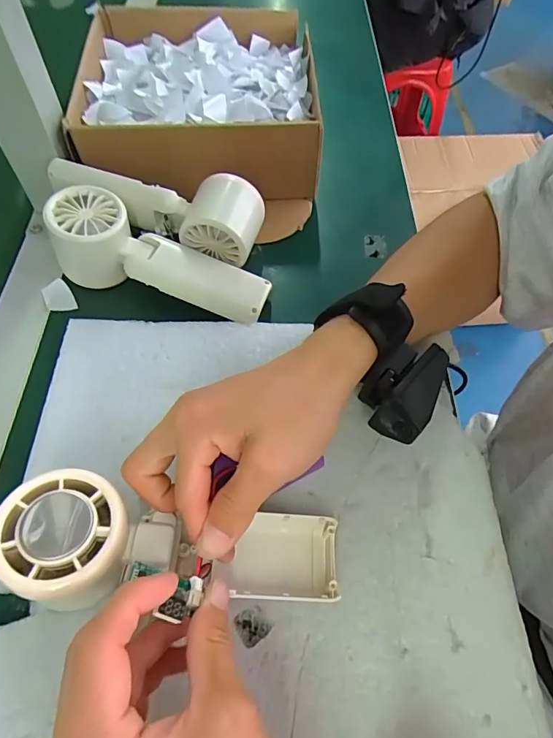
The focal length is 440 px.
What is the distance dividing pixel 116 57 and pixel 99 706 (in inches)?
19.88

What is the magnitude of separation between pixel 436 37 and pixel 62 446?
1.334 m

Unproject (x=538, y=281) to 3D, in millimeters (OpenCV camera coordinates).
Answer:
(176, -59, 292)

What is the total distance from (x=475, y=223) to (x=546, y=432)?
15.5 cm

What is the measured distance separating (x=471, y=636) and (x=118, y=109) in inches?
17.63

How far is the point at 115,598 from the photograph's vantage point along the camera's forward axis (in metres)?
0.170

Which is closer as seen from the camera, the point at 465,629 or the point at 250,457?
the point at 250,457

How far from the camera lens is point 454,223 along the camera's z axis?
12.44 inches

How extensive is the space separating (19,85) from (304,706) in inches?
16.41

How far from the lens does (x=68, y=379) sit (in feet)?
0.982

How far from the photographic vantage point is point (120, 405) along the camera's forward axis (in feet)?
0.964

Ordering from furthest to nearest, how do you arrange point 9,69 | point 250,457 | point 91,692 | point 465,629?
point 9,69 → point 465,629 → point 250,457 → point 91,692

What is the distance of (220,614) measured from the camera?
0.642 ft

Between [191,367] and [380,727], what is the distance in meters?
0.225

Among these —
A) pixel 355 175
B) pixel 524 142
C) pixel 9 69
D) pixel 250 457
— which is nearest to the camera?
pixel 250 457

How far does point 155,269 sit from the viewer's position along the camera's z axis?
0.322 m

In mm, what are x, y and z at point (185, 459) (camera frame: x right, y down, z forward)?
(-43, 42, 210)

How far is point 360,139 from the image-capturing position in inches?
18.50

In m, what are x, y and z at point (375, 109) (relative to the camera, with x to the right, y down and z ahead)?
(0.116, -0.305, 0.519)

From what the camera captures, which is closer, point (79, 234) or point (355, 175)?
point (79, 234)

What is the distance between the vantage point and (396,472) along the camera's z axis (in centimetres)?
27.5

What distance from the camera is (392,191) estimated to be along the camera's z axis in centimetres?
42.0
